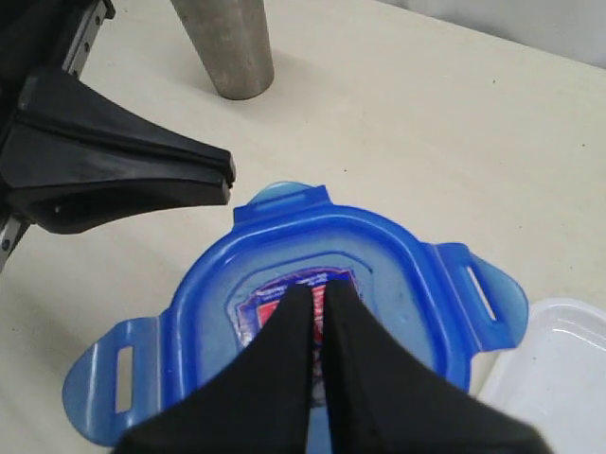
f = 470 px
Of the spot at (484,57) and the spot at (357,248), the more distant from the viewpoint is the spot at (484,57).
Of the spot at (314,67) and the spot at (403,176), the more distant from the viewpoint is the spot at (314,67).
Of the spot at (270,228) and the spot at (280,29), the more distant from the viewpoint is the spot at (280,29).
